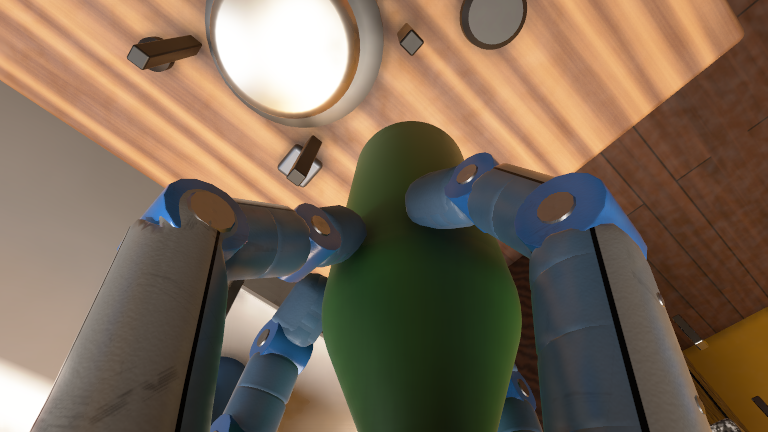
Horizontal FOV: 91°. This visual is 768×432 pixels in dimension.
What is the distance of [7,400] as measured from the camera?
42.8 centimetres

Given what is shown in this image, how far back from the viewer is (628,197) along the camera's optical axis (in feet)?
4.797

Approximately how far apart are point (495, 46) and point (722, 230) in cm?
170.4

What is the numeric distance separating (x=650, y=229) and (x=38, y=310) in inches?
73.06

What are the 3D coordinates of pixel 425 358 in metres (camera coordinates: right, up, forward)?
(0.010, -0.034, 0.091)

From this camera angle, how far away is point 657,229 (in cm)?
153.3

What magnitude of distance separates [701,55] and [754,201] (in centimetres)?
150.7

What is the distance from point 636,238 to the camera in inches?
2.69

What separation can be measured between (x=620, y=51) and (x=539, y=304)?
1.577 ft

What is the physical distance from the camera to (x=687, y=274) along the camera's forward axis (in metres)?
1.646

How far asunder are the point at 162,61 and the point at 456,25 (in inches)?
11.90

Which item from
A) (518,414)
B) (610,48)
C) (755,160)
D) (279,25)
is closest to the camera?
(518,414)

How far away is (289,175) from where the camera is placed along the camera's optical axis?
38.5 centimetres

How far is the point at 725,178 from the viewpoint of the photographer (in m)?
1.419

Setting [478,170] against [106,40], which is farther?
[106,40]

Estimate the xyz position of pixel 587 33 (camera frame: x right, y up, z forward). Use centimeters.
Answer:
(22.5, 20.2, 41.6)

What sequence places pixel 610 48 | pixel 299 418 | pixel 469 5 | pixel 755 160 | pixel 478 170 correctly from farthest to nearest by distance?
1. pixel 755 160
2. pixel 299 418
3. pixel 610 48
4. pixel 469 5
5. pixel 478 170

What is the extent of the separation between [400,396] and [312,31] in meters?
0.344

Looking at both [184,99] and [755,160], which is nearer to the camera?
[184,99]

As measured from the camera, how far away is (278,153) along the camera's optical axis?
0.489m

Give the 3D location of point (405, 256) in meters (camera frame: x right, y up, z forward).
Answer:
(0.006, -0.012, 0.108)

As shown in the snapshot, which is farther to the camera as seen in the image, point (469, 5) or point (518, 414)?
point (469, 5)

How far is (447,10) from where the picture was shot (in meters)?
0.406
